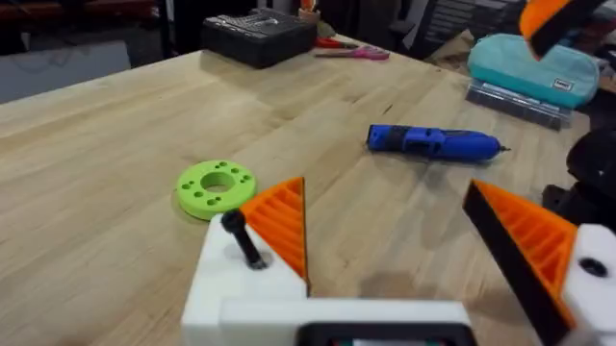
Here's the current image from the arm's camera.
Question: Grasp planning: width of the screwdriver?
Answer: 4.6 centimeters

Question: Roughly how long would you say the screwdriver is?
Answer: 22.6 centimeters

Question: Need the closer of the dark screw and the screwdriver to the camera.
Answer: the dark screw

